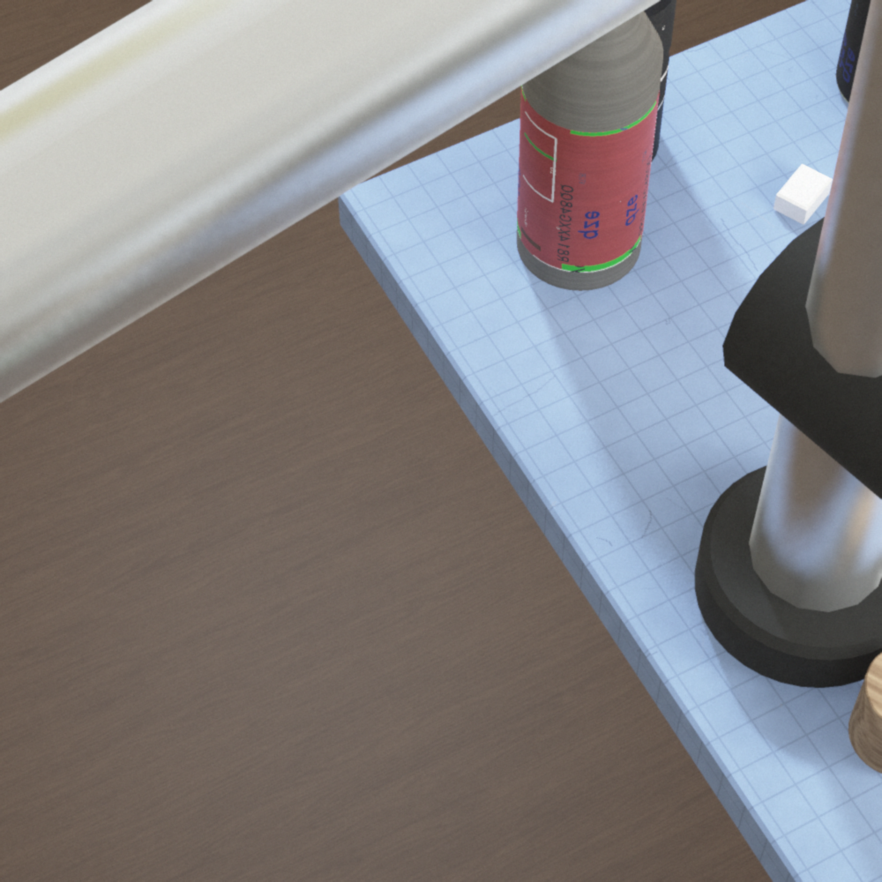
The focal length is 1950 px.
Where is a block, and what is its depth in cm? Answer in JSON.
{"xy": [803, 194], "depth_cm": 101.1}
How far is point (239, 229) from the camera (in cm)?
43.9
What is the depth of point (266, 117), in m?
0.427
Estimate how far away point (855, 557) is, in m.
0.815
